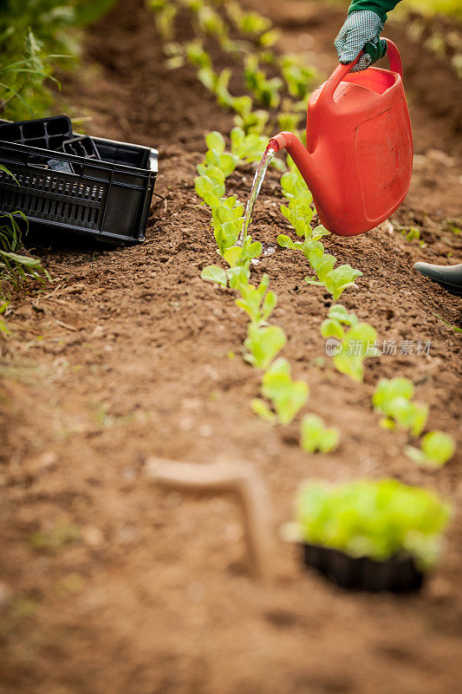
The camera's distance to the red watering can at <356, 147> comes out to 5.7 ft.
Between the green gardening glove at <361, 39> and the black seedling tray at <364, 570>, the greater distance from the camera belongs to the green gardening glove.
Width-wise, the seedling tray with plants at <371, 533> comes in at 0.6 ft.
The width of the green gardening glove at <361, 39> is 0.3 ft.
